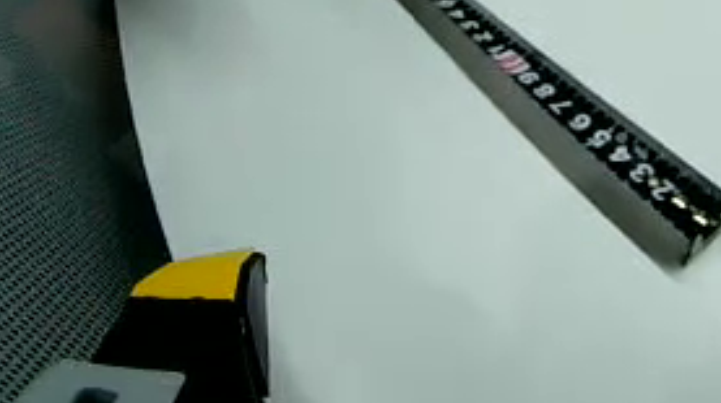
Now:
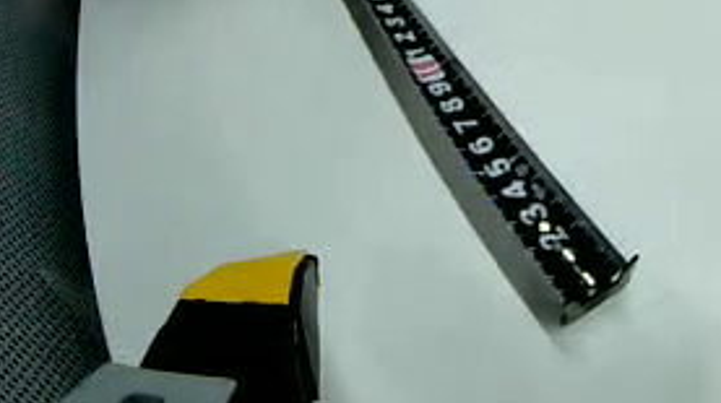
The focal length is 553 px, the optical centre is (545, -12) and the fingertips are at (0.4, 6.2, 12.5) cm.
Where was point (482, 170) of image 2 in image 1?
[589, 144]
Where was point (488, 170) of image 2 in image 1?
[592, 142]
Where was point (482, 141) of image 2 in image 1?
[580, 118]
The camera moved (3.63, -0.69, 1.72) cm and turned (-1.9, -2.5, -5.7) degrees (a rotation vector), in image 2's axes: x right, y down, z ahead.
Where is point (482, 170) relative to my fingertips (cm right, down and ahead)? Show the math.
In image 1: (589, 144)
Lens distortion: small
Without the rotation = (589, 144) rotated by (1.9, 2.5, 5.7) degrees = (598, 130)
Shift in x = 598 - 482 = 116 px
Pixels from centre = 598 - 545 = 53 px
Depth = (focal length · move right - pixels from centre · move ahead) / shift = (553 · 3.63 - 53 · 1.72) / 116 = (2007.39 - 91.16) / 116 = 1916.23 / 116 = 16.5 cm
Right of the camera ≈ -2.0 cm
Down from the camera ≈ 5.7 cm
Offset = (right, down, depth) - fingertips = (-2.0, 5.7, 16.5) - (0.4, 6.2, 12.5) = (-2.4, -0.5, 4.0) cm
If I closed now, would that point be between the fingertips? no
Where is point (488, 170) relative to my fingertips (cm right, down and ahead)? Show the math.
In image 1: (592, 142)
Lens distortion: small
Without the rotation = (592, 142) rotated by (1.9, 2.5, 5.7) degrees = (601, 128)
Shift in x = 601 - 488 = 113 px
Pixels from centre = 601 - 545 = 56 px
Depth = (focal length · move right - pixels from centre · move ahead) / shift = (553 · 3.63 - 56 · 1.72) / 113 = (2007.39 - 96.32) / 113 = 1911.07 / 113 = 16.9 cm
Right of the camera ≈ -1.8 cm
Down from the camera ≈ 5.8 cm
Offset = (right, down, depth) - fingertips = (-1.8, 5.8, 16.9) - (0.4, 6.2, 12.5) = (-2.2, -0.4, 4.4) cm
If I closed now, would that point be between the fingertips? no
